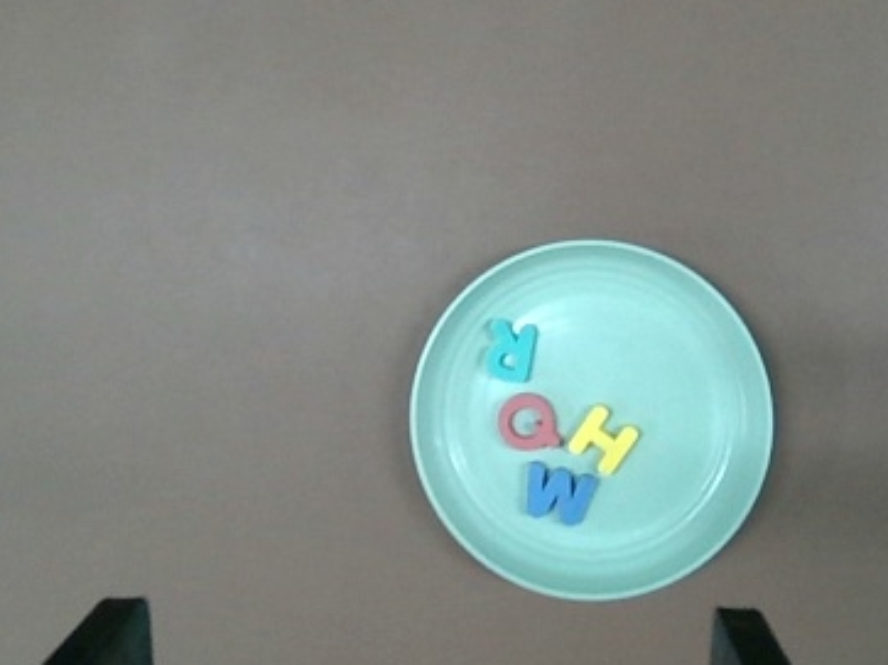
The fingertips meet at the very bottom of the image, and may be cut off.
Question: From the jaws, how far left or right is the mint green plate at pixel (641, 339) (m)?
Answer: Right 0.094 m

